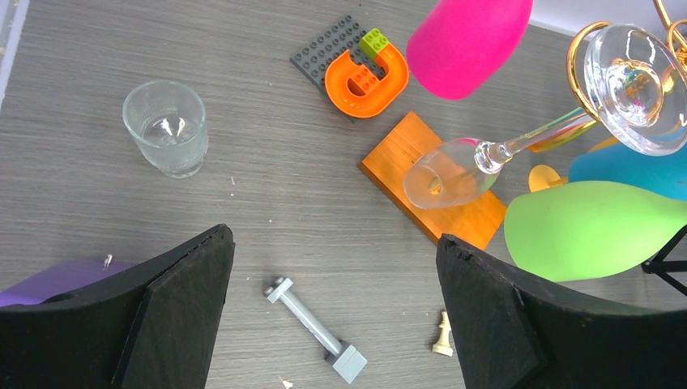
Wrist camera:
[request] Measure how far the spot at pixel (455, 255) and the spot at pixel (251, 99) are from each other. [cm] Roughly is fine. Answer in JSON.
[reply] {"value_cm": 40}
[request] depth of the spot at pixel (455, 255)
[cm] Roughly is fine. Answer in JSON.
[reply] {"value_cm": 12}
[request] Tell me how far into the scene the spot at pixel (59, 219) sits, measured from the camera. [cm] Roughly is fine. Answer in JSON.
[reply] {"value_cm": 36}
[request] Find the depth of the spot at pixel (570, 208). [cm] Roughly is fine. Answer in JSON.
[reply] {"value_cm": 26}
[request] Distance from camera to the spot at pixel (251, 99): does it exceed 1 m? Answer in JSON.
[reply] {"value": false}
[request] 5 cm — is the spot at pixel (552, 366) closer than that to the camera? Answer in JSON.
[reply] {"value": false}
